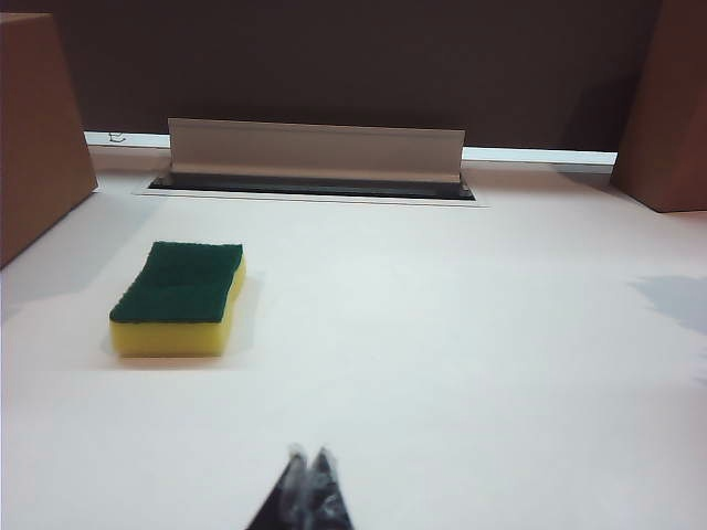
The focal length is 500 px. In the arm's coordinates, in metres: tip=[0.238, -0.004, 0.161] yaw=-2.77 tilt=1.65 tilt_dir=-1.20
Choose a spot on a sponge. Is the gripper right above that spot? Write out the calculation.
Sponge: at (181, 299)
Spot straight below the gripper: below the picture
Error right in the picture ≈ -0.109 m
Error up in the picture ≈ 0.218 m
Picture right, in the arm's axes = (cos(yaw), sin(yaw)) = (cos(-2.77), sin(-2.77)) = (-0.932, -0.363)
Picture up, in the arm's axes = (-sin(yaw), cos(yaw)) = (0.363, -0.932)
Move = error right × picture right + error up × picture up = -0.109 × (-0.932, -0.363) + 0.218 × (0.363, -0.932) = (0.181, -0.164) m
New position = tip + move = (0.238, -0.004) + (0.181, -0.164) = (0.419, -0.168) m
Distance to move = √(0.181² + (-0.164)²) = 0.244 m
Lined up (within 0.02 m)? 0.244 ≥ 0.02, so no
